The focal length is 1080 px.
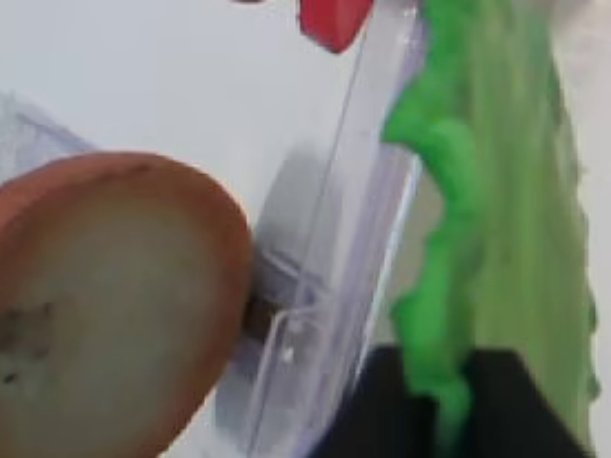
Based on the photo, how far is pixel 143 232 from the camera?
0.278m

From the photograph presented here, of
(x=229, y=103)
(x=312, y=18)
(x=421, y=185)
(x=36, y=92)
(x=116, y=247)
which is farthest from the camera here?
(x=36, y=92)

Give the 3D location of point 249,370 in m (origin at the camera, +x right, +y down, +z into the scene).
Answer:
(-0.016, 0.041, 0.325)

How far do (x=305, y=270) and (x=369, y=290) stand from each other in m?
0.030

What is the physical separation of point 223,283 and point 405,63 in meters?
0.079

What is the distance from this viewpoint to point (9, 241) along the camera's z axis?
0.833 feet

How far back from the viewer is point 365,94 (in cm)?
29.1

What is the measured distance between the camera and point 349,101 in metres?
0.295

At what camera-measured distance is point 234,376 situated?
1.082ft

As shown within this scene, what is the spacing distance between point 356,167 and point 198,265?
0.049m

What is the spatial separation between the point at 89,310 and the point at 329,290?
6.4 centimetres

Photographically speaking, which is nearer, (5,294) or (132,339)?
(5,294)

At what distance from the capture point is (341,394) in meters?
0.297

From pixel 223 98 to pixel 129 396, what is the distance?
9.2 centimetres

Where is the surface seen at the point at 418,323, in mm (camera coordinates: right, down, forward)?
(12, 10, 110)

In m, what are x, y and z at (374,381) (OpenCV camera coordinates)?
(0.007, 0.015, 0.108)

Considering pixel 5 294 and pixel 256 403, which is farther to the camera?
pixel 256 403

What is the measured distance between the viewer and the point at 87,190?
0.264 meters

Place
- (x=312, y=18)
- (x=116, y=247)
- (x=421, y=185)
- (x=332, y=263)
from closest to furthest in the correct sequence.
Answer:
1. (x=312, y=18)
2. (x=421, y=185)
3. (x=116, y=247)
4. (x=332, y=263)

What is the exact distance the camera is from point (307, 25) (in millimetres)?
221

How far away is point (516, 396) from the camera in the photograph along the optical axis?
4.05 inches

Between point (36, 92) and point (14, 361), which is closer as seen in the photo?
point (14, 361)
